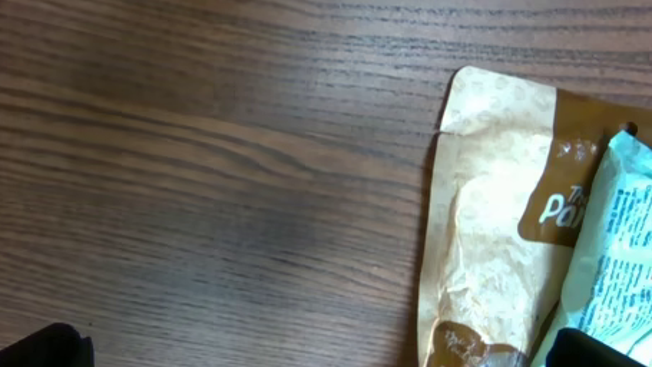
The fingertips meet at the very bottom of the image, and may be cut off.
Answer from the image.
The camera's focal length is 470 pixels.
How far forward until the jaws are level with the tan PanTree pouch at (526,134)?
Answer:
107 mm along the approach axis.
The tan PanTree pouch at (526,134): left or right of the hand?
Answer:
Right, that's it.
